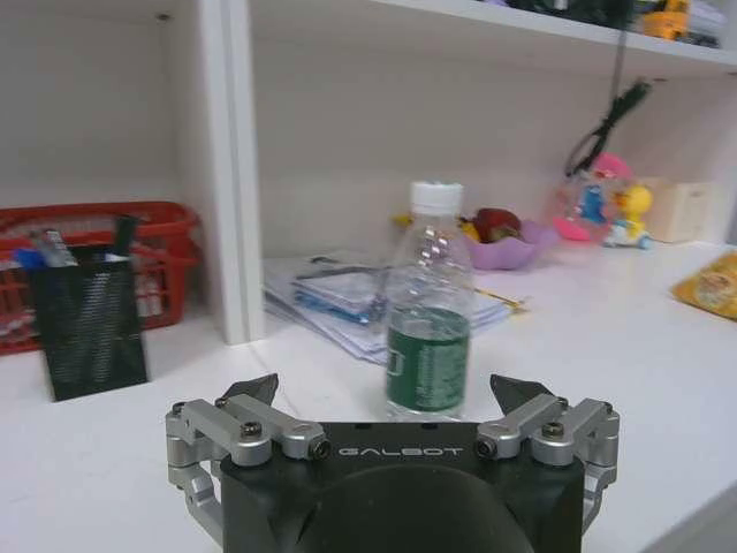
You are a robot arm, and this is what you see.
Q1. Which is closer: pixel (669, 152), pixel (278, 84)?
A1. pixel (278, 84)

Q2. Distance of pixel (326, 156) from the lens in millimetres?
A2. about 684 millimeters

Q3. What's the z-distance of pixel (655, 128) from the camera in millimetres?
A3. about 990 millimeters

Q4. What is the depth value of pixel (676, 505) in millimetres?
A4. about 291 millimeters

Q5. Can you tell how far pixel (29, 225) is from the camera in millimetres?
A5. about 517 millimeters

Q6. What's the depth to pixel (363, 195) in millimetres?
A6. about 731 millimeters

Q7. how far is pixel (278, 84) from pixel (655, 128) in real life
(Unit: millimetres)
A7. about 855 millimeters

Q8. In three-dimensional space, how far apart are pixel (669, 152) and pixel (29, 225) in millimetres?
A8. about 1211 millimeters

